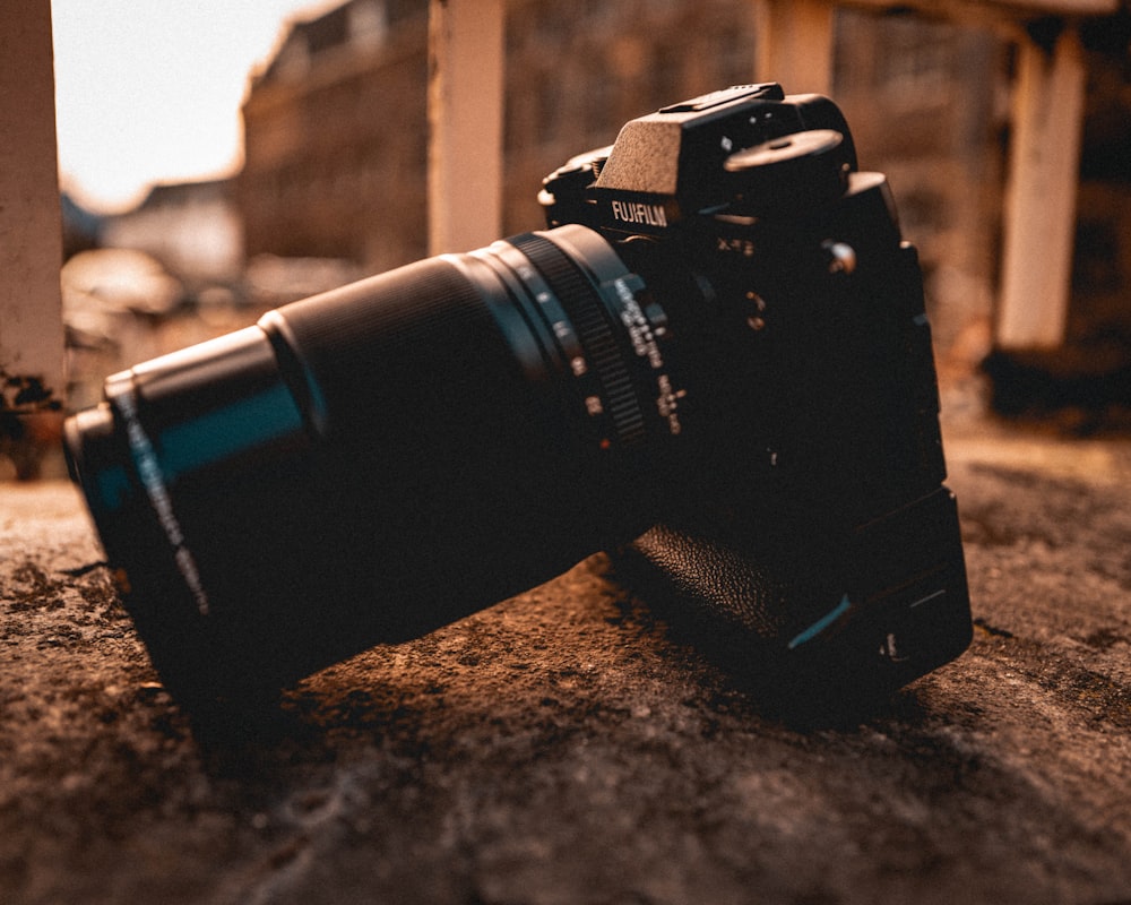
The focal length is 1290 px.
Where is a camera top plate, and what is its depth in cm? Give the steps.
Location: (701, 151)
Opposite edges: (547, 187), (832, 103)
Apparent size = sqrt((832 - 547)^2 + (187 - 103)^2) = 297 px
True size: about 6.4 cm
Distance = focal length * true size / apparent size = 1290 * 6.4 / 297 = 27.8 cm
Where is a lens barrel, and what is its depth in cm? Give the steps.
Location: (377, 460)
Opposite edges: (114, 565), (662, 338)
Apparent size = sqrt((662 - 114)^2 + (565 - 338)^2) = 593 px
True size: about 11.8 cm
Distance = focal length * true size / apparent size = 1290 * 11.8 / 593 = 25.7 cm
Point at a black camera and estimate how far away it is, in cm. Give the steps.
Location: (561, 423)
Opposite edges: (100, 518), (927, 355)
Apparent size = sqrt((927 - 100)^2 + (518 - 355)^2) = 843 px
True size: about 17.3 cm
Distance = focal length * true size / apparent size = 1290 * 17.3 / 843 = 26.5 cm
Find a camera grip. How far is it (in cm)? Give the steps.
Location: (814, 595)
Opposite edges: (618, 571), (967, 605)
Apparent size = sqrt((967 - 618)^2 + (605 - 571)^2) = 351 px
True size: about 7.5 cm
Distance = focal length * true size / apparent size = 1290 * 7.5 / 351 = 27.6 cm
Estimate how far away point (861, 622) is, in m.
0.268
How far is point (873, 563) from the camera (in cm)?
26.9
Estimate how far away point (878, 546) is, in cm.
26.9
